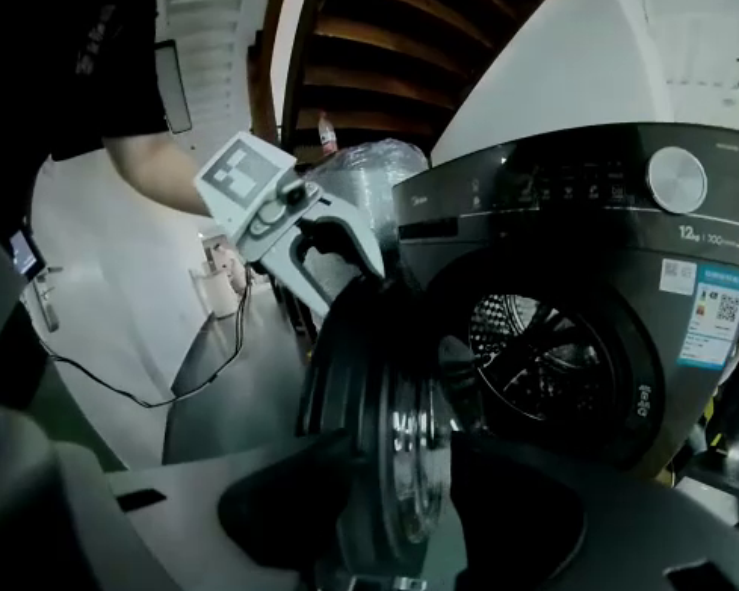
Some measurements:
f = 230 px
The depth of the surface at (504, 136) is 131.4 centimetres.
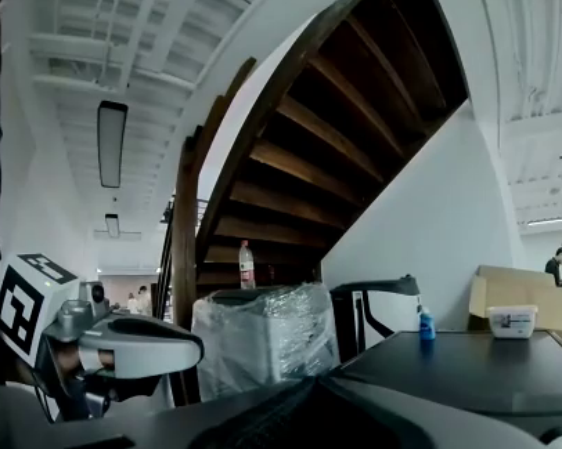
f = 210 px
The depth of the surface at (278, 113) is 106.8 centimetres.
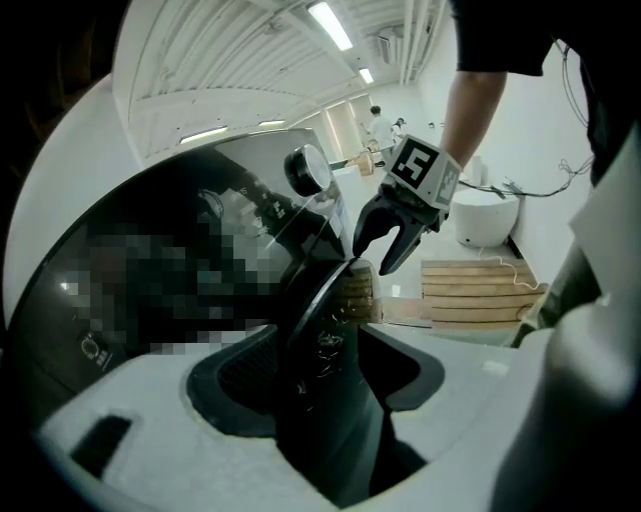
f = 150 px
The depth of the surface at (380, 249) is 160.6 centimetres.
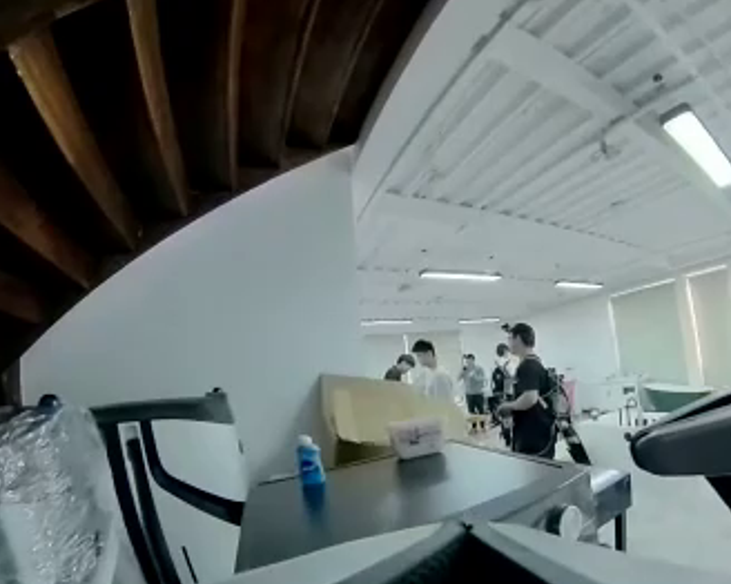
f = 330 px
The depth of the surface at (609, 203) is 285.7 centimetres.
